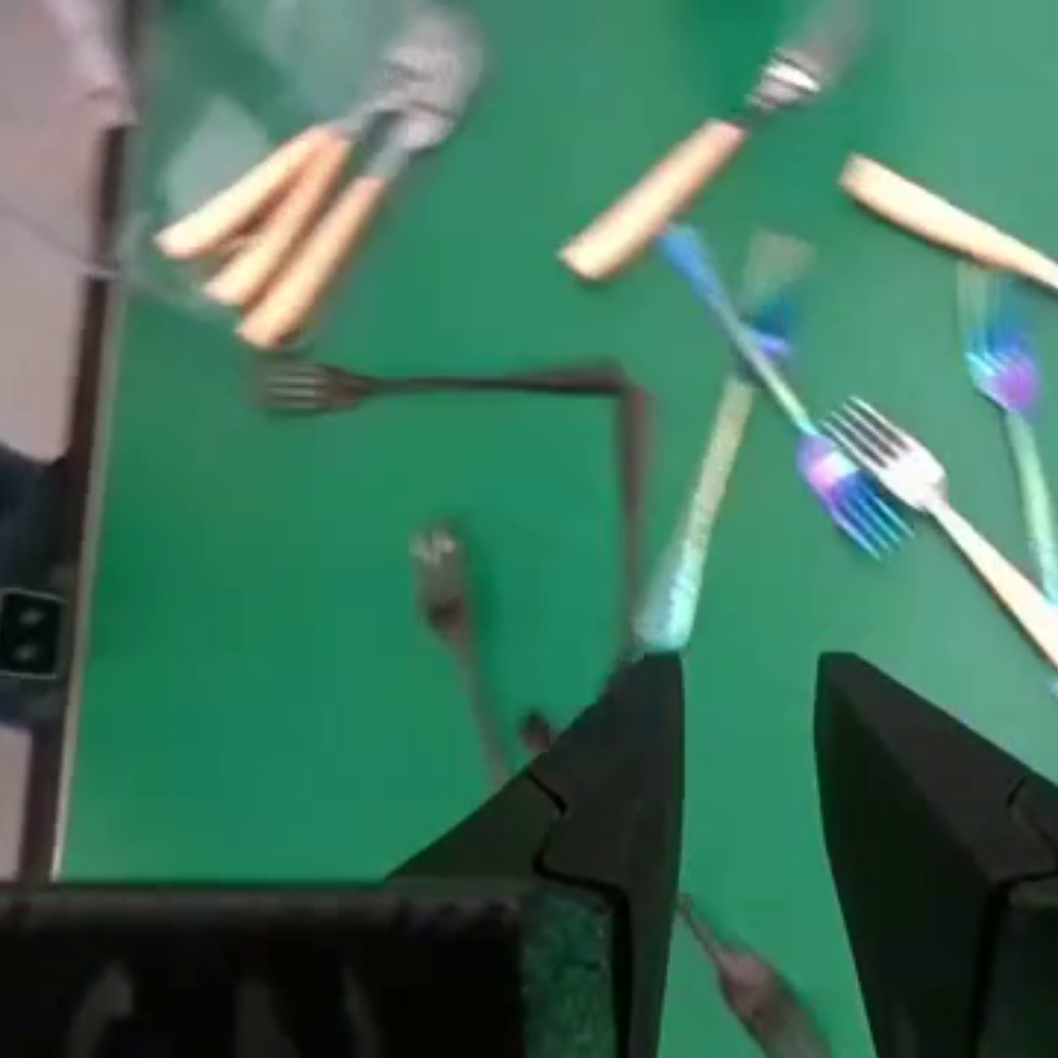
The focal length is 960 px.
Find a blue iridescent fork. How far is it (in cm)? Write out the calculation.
Location: (856, 501)
Edge pixels: (663, 236), (889, 548)
Size in pixels = sqrt((889 - 663)**2 + (548 - 236)**2) = 385 px
Actual size ~ 20.1 cm
Depth = focal length * actual size / size in pixels = 960 * 20.1 / 385 = 50.1 cm
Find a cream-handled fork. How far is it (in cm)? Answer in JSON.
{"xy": [874, 442], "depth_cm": 46.2}
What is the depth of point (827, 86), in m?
0.51
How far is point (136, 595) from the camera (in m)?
0.51
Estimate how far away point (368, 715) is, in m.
0.48
